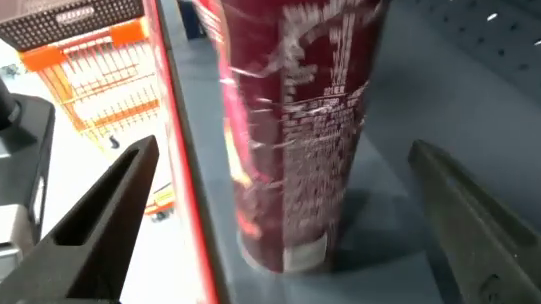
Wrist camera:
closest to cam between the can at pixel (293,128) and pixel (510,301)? pixel (510,301)
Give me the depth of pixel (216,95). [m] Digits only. 0.356
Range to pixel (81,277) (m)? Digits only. 0.067
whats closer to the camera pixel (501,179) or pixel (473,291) pixel (473,291)
